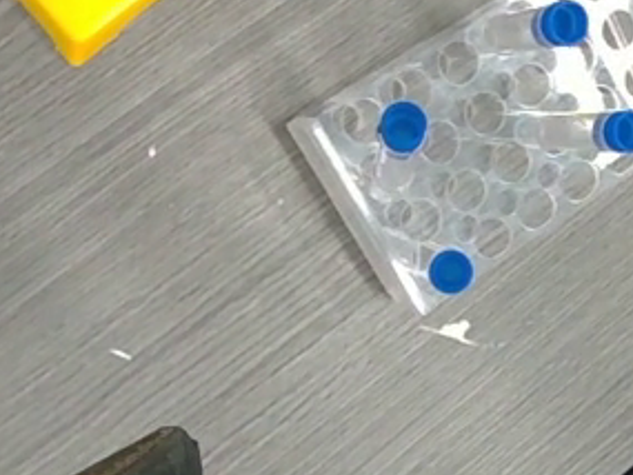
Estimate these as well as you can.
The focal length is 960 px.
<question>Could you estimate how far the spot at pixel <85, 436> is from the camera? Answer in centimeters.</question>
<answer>around 34 cm</answer>
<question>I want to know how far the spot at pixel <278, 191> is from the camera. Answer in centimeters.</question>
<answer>around 35 cm</answer>
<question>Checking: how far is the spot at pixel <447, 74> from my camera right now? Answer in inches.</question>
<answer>around 13 in</answer>
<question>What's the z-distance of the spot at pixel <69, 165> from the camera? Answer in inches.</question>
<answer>around 13 in</answer>
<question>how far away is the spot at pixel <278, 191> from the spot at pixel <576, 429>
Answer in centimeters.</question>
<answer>around 16 cm</answer>
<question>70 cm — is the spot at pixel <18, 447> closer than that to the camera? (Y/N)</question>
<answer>Y</answer>
